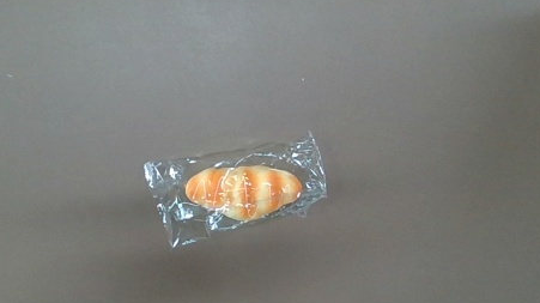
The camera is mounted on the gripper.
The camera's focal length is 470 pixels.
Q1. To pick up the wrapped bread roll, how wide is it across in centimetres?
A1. 6.3 centimetres

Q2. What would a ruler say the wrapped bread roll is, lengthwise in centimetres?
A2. 12.9 centimetres

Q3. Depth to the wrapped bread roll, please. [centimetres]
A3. 51.3 centimetres

